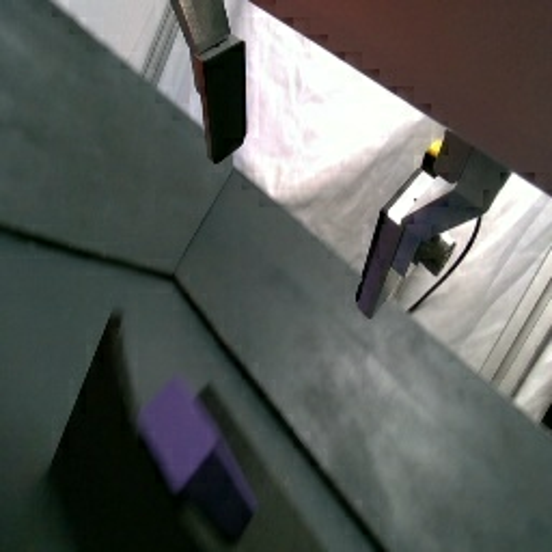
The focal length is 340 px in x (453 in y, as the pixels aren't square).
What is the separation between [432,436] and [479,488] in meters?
0.051

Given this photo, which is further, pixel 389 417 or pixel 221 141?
pixel 389 417

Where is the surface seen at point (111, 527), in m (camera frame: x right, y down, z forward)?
(-0.072, 0.085, 0.151)

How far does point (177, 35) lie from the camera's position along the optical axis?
3.011 feet

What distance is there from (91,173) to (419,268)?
47.8 centimetres

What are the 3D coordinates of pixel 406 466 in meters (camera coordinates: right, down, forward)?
(0.136, 0.141, 0.333)

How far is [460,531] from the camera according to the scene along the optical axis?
0.303 meters

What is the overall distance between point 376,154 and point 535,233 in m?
0.246

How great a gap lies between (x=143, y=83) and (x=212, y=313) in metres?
0.258

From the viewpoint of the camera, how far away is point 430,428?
354 mm

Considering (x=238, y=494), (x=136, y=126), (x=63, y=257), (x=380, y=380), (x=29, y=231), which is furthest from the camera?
(x=136, y=126)

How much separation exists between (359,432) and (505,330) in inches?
9.15

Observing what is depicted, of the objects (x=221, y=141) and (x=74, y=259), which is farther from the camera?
(x=74, y=259)

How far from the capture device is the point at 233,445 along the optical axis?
0.770 ft

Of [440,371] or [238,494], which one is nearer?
[238,494]

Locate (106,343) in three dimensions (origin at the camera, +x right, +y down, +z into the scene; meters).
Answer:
(-0.081, 0.024, 0.166)

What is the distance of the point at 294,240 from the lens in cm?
50.5

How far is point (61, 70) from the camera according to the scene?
14.37 inches

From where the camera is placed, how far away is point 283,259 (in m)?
0.485

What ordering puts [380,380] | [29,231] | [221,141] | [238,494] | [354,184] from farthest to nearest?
[354,184] → [380,380] → [29,231] → [221,141] → [238,494]

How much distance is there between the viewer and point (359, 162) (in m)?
0.589

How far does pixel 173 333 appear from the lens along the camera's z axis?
1.222ft

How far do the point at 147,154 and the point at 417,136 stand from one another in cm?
42.3
